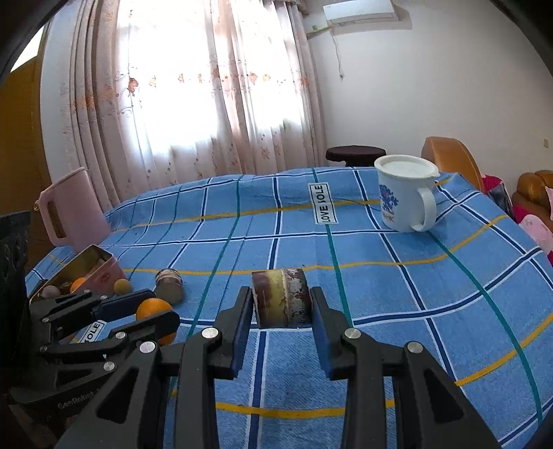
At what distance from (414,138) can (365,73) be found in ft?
2.898

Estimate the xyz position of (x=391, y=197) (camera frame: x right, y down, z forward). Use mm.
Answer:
(155, -56, 260)

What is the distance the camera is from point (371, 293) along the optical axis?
192 mm

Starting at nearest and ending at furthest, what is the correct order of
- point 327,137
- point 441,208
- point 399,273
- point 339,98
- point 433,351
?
point 433,351, point 399,273, point 441,208, point 339,98, point 327,137

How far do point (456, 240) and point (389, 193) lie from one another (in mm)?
118

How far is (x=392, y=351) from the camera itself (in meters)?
0.066

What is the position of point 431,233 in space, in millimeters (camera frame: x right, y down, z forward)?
(223, -6, 252)

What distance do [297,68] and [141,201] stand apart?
211.5cm

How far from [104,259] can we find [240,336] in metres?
0.385

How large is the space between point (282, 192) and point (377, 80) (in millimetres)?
2254

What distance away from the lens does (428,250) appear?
227mm

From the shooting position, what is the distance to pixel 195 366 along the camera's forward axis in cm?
5.8

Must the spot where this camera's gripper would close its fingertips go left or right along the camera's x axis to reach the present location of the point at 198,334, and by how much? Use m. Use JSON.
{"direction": "left", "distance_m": 0.033}

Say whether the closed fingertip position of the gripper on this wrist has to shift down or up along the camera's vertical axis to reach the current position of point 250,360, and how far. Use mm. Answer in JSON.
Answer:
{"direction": "down", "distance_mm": 62}

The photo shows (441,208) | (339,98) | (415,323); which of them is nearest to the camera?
(415,323)

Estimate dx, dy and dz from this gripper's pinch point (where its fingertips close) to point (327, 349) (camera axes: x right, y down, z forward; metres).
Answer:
(0.017, 0.006, -0.058)

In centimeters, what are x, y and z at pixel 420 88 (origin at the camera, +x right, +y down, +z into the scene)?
(142.5, -150.9, 137.0)

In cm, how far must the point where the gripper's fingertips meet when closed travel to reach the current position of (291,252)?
14.6

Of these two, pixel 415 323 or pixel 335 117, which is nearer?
pixel 415 323

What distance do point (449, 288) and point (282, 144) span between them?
1.921 metres

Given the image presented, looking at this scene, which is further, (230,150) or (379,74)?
(379,74)

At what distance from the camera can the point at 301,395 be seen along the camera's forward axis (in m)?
0.118

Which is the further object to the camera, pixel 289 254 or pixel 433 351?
pixel 289 254

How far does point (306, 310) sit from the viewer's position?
3.98 inches

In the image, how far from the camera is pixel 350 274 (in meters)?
0.220

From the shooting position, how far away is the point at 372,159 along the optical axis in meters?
1.719

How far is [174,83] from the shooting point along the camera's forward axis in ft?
3.039
